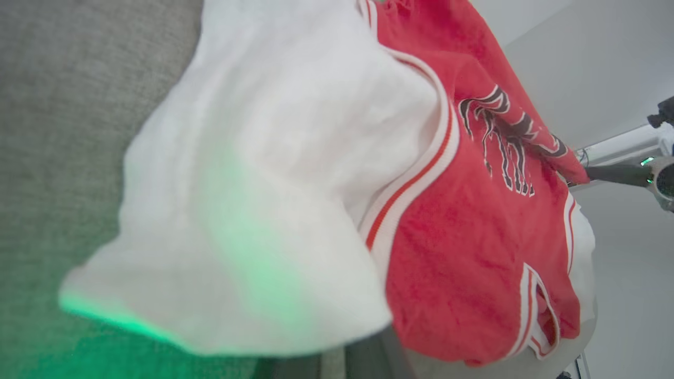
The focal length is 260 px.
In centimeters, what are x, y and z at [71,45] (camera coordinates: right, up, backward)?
(-6.7, 3.5, -6.1)

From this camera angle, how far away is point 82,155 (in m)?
0.062

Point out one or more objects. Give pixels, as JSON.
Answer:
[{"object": "white cloth", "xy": [263, 185]}]

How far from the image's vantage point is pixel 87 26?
0.064 meters

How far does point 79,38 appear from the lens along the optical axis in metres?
0.062

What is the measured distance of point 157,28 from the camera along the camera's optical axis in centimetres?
7.3

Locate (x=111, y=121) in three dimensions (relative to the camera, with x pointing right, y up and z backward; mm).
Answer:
(-58, 16, -65)

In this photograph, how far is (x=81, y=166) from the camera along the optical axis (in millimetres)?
62

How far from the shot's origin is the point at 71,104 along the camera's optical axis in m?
0.061

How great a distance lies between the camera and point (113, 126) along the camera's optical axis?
0.065 m

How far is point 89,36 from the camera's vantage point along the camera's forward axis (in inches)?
2.51
